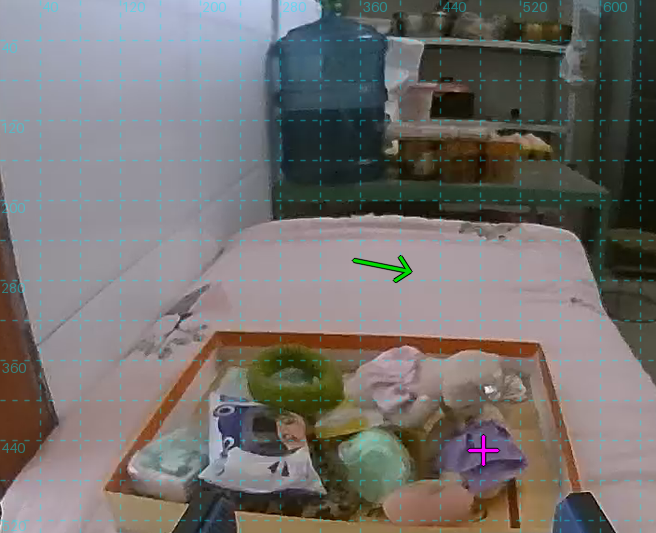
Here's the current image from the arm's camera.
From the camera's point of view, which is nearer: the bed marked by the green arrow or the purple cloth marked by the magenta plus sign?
the purple cloth

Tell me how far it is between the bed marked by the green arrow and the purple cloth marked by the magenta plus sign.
42.6cm

